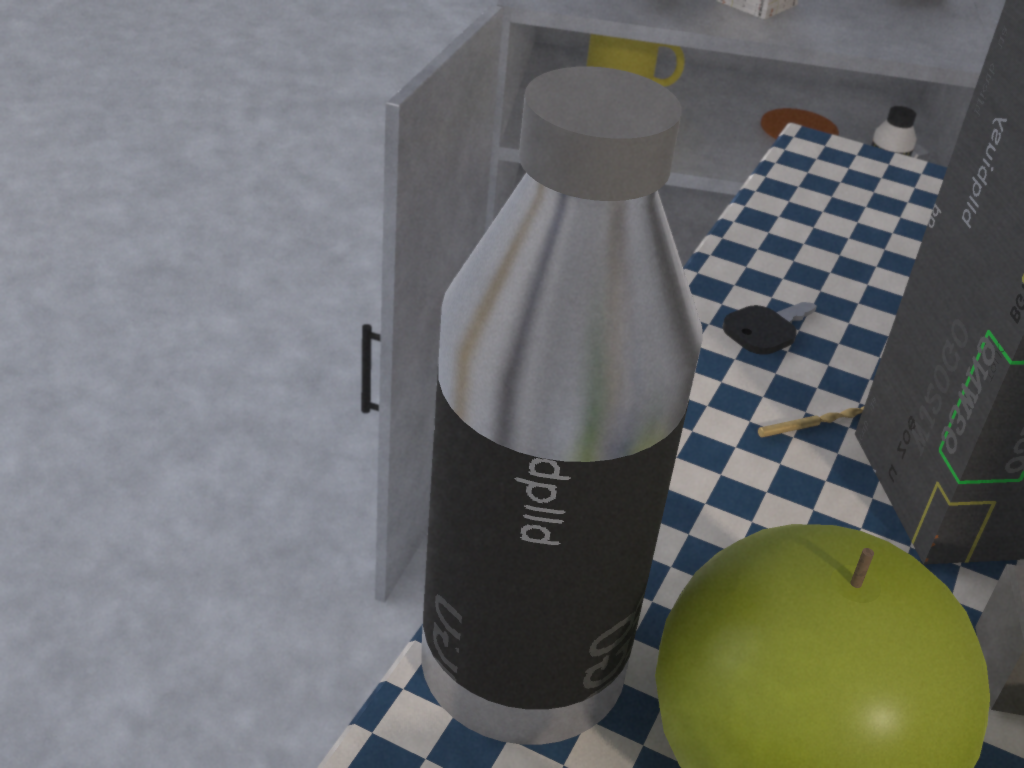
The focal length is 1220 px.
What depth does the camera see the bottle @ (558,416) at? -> I'd say 24.5cm.
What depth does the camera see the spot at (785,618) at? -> I'd say 26.6cm.
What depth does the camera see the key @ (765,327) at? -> I'd say 46.3cm.
